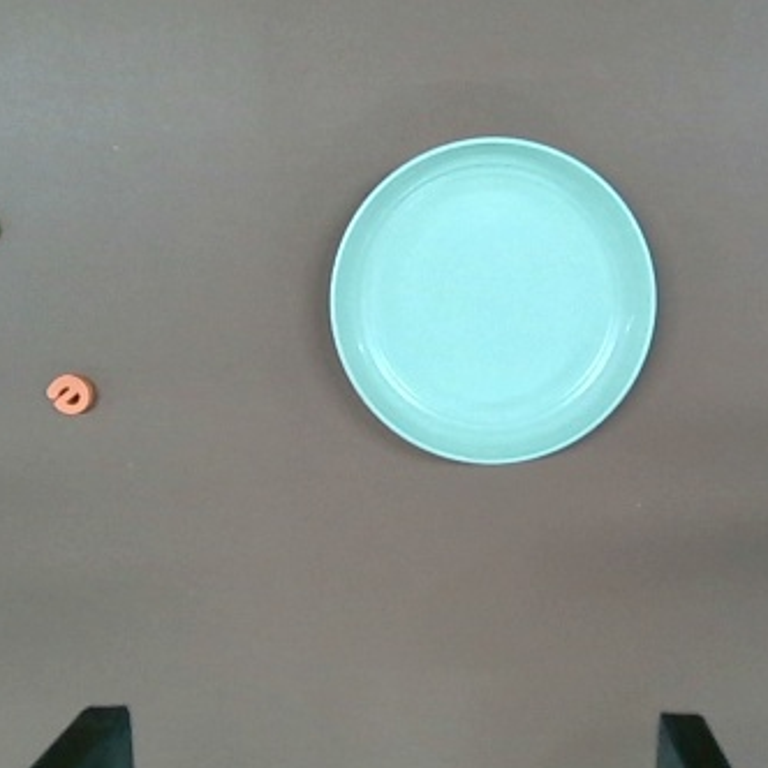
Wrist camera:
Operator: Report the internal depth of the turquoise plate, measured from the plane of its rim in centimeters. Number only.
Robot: 1.7
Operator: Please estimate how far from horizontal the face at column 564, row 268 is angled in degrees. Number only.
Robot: 3
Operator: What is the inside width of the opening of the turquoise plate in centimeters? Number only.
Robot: 18.5
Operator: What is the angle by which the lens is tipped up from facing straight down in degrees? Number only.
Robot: 11
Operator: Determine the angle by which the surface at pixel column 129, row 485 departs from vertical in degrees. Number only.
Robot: 90
